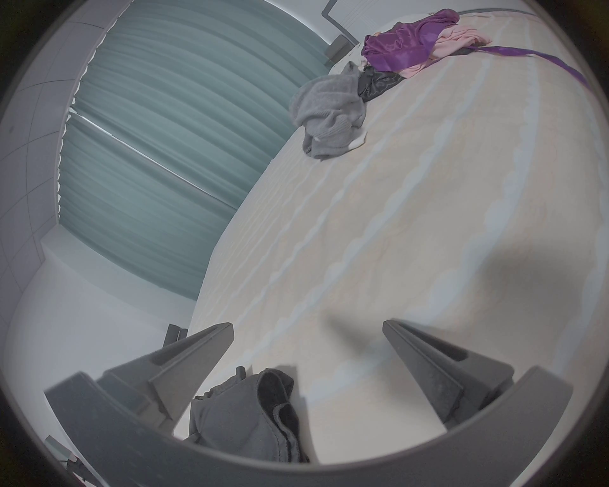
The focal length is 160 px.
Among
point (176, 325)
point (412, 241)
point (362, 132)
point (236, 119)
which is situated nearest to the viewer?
point (412, 241)

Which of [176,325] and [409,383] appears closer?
[409,383]

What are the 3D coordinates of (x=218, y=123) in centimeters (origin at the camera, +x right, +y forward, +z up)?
(-67.5, 102.4, 94.9)

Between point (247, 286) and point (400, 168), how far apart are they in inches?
11.70

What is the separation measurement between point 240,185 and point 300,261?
1394mm

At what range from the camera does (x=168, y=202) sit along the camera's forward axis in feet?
4.101

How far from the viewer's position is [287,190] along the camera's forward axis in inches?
14.68

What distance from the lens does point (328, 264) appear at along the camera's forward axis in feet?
0.518

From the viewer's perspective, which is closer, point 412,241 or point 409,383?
point 409,383

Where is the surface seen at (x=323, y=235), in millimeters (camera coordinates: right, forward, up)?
(22, 185, 10)

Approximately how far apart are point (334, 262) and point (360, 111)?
0.984 feet

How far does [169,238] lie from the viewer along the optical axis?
144.4 cm

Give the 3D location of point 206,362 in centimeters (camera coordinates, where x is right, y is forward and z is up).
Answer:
(-4.7, 6.1, -5.6)

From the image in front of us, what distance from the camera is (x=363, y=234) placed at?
0.140 metres

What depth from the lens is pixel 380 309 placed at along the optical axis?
0.322 ft

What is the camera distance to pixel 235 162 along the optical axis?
1.234 metres

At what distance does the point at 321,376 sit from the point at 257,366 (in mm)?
102

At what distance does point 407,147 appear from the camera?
0.137 meters

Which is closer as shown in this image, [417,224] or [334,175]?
[417,224]

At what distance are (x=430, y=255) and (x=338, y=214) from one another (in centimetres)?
10.9

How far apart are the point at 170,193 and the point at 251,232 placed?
137.9 centimetres

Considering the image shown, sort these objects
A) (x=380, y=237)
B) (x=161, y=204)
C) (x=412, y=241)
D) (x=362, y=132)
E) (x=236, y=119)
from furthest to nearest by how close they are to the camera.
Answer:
(x=161, y=204) → (x=236, y=119) → (x=362, y=132) → (x=380, y=237) → (x=412, y=241)

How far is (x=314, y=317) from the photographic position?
13.9cm
